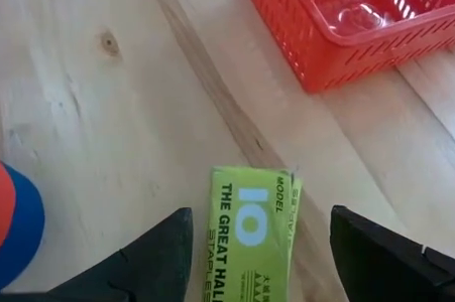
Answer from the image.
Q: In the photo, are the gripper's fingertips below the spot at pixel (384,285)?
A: no
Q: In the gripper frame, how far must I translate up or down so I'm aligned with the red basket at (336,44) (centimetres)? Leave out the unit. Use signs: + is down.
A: -5.7
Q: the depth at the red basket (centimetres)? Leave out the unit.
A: 12.9
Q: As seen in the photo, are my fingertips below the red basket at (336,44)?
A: yes
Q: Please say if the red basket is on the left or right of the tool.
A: right
